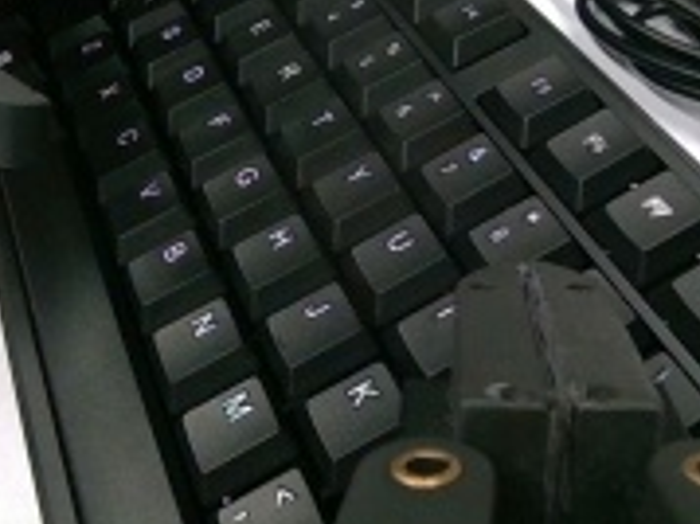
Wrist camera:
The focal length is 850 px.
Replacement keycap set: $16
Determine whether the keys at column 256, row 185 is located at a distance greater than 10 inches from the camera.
no

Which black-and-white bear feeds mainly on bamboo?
The giant panda

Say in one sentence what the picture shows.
A dark gripper is held over a black computer keyboard with light lettering on its keys.

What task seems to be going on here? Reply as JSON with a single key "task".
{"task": "using a gripper at a computer keyboard, possibly to press keys"}

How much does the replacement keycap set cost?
$16

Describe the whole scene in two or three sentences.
A black keyboard fills most of the view, seen at an angle with its letters turned sideways. Dark gripper fingers with a brass-coloured ring reach in from the bottom right. A coil of black cable lies on a white surface in the top right corner.

